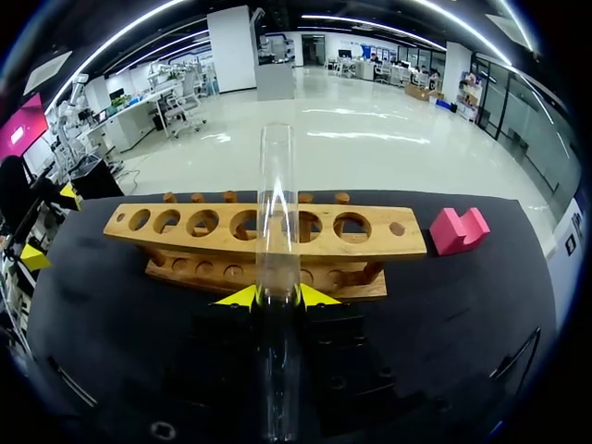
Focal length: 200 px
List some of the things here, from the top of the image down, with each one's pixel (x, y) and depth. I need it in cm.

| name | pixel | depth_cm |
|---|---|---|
| white office chair | [344, 64] | 452.5 |
| white office chair | [339, 67] | 463.4 |
| white desk | [363, 69] | 444.4 |
| white office chair | [351, 70] | 463.9 |
| white office chair | [382, 72] | 439.2 |
| white office chair | [423, 81] | 373.9 |
| cardboard box | [413, 90] | 378.2 |
| white office chair | [185, 111] | 224.9 |
| wooden test tube rack | [344, 248] | 9.7 |

